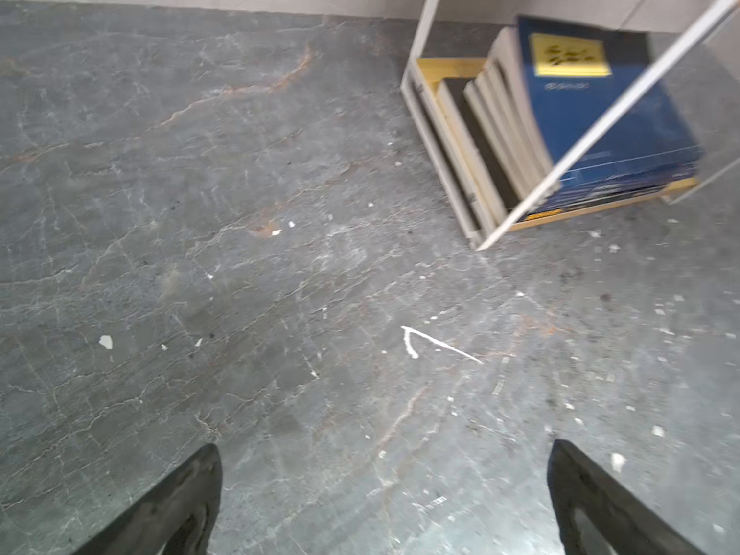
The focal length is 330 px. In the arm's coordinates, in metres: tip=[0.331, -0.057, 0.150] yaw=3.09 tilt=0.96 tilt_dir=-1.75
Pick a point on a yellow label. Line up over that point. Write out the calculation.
Yellow label: at (565, 56)
Going straight down, the gripper lands at: (344, 466)
Gap right in the picture: about 0.162 m
Gap up in the picture: about 0.283 m
Picture right, in the arm's axes = (cos(yaw), sin(yaw)) = (cos(3.09), sin(3.09)) = (-0.999, 0.052)
Picture up, in the arm's axes = (-sin(yaw), cos(yaw)) = (-0.052, -0.999)
Move = gap right * picture right + gap up * picture up = 0.162 * (-0.999, 0.052) + 0.283 * (-0.052, -0.999) = (-0.177, -0.274) m
Goal = tip + move = (0.331, -0.057) + (-0.177, -0.274) = (0.154, -0.331) m
Length of the move = sqrt((-0.177)^2 + (-0.274)^2) = 0.326 m
Lined up before the move (within 0.02 m)? 0.326 >= 0.02, so no
